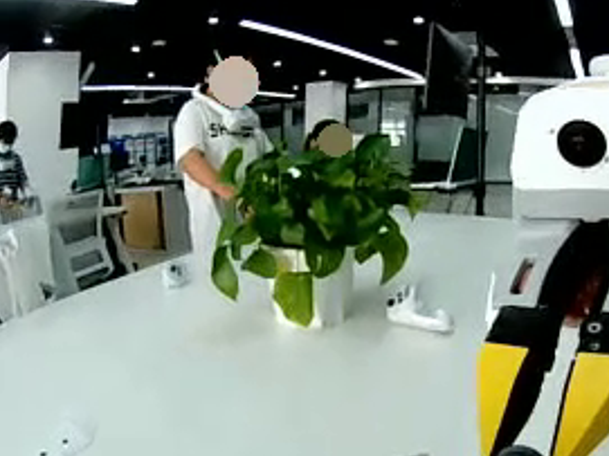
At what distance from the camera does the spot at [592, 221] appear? Maybe 19.7 cm.
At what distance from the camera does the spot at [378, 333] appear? Maybe 69.0 cm.
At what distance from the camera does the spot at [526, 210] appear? Maybe 21.6 cm.
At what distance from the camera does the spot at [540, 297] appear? Maybe 19.4 cm.
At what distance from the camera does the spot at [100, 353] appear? Maybe 67.5 cm.
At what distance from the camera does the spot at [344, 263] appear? Maybe 71.7 cm.
